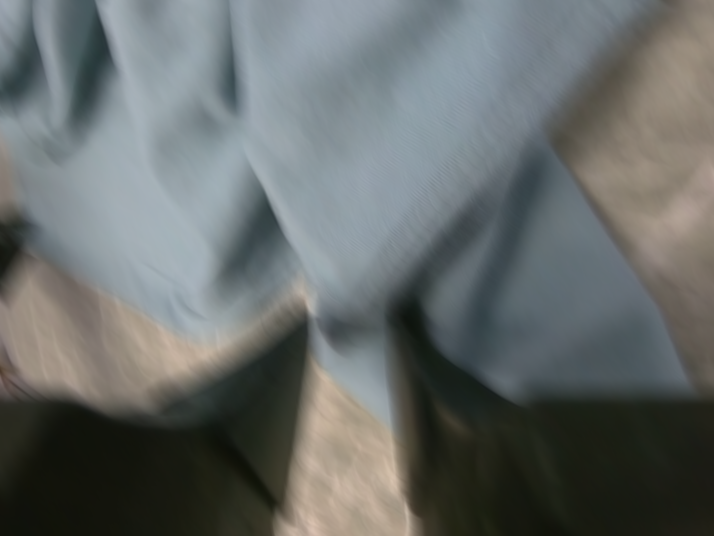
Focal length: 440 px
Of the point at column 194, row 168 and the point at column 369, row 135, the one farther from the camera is the point at column 194, row 168.
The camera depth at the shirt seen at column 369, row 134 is 11.1 cm.
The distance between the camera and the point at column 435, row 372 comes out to 9.1 cm.
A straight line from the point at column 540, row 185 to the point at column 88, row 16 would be 20.9 cm long.
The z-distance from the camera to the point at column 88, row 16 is 19.5 cm.
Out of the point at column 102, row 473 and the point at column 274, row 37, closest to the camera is the point at column 102, row 473.
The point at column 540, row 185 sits 11.7 cm from the camera.
